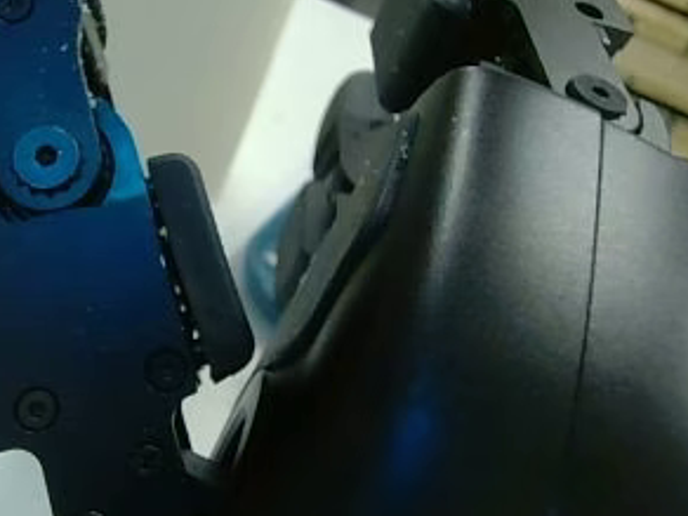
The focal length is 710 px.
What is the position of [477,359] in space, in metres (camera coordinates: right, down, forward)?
(0.010, 0.008, 0.059)

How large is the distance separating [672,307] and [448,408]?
0.082 ft

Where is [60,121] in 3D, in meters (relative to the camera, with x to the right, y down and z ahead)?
(-0.028, -0.014, 0.067)

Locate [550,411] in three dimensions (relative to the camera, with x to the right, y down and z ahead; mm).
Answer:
(16, 12, 59)

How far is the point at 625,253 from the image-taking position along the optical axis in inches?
2.75

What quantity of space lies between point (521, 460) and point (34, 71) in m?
0.057

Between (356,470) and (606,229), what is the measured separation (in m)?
0.033

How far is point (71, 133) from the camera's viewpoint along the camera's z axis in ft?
0.221

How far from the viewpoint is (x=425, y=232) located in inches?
2.56

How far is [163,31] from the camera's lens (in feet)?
0.690

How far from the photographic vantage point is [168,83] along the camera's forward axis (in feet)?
0.727

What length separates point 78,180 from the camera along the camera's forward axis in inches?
2.65

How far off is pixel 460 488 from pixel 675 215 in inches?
1.47

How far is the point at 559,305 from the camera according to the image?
64mm

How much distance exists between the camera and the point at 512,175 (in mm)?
70

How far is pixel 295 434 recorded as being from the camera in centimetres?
6.2

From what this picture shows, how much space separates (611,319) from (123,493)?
4.8 cm
